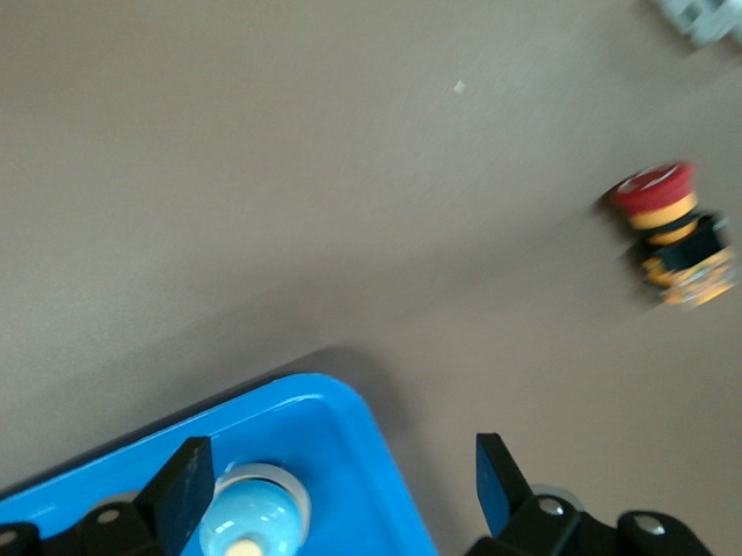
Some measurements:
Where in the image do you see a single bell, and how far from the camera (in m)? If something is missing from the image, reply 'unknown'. (249, 519), 0.245 metres
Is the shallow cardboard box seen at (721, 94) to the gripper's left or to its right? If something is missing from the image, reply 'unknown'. unknown
